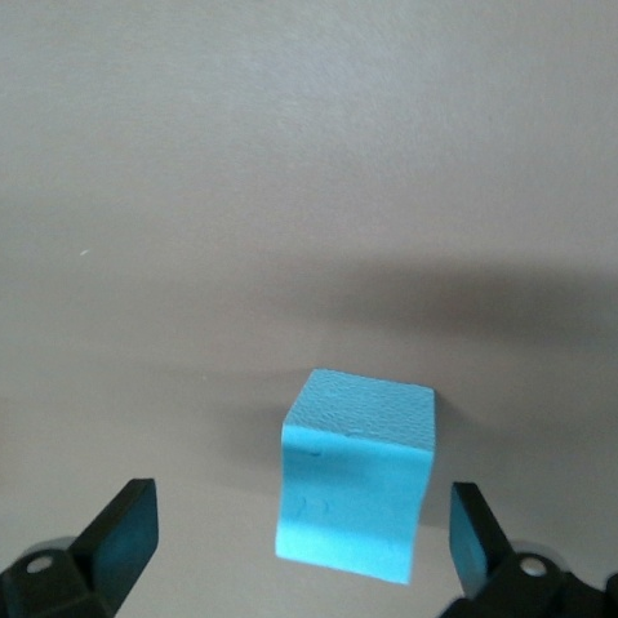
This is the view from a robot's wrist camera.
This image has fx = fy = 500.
What's the left-right and up-down distance between where the gripper is pointing and the block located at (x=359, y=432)? Report lengths in cm. Return JSON. Count left and up as positive.
Answer:
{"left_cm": -1.8, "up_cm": 0.7}
Determine the axial distance between the fingertips and the block. Report lengths in cm. Return JSON.
Answer:
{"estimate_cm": 3.6}
